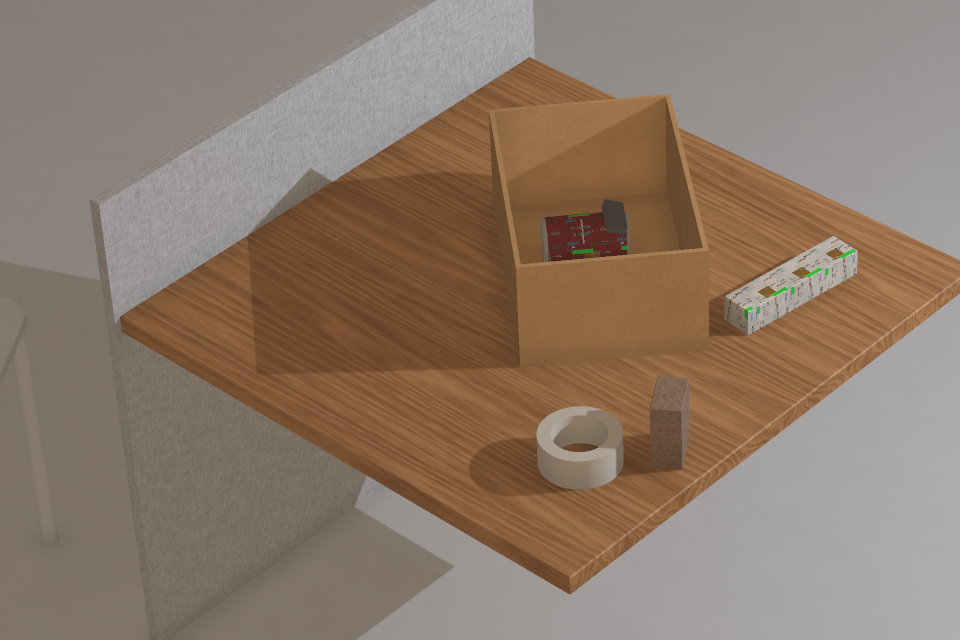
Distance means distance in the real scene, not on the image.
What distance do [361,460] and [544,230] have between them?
48.3cm

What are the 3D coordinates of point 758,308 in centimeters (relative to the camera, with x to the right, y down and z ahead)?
(38.2, -1.6, 465.8)

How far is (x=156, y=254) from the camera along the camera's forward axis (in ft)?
15.651

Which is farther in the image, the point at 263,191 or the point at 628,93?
the point at 628,93

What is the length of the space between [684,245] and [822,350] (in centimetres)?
26.7

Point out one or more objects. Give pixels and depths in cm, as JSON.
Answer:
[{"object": "can", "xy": [581, 238], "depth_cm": 477.4}, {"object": "box", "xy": [669, 422], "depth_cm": 440.5}]

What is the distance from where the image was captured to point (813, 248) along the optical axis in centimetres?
475.4

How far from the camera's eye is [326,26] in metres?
6.496

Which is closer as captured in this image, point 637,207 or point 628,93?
point 637,207

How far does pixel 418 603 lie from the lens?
5.193 meters

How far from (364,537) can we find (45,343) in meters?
0.762

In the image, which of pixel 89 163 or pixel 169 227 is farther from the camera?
pixel 89 163

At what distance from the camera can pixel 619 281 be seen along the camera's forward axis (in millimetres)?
4562

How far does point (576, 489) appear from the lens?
4429mm

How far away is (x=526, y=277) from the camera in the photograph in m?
4.543

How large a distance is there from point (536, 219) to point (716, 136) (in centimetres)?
130.9

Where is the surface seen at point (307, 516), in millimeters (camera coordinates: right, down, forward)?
(-269, 306, 5294)

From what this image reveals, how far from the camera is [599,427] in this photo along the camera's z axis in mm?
4472
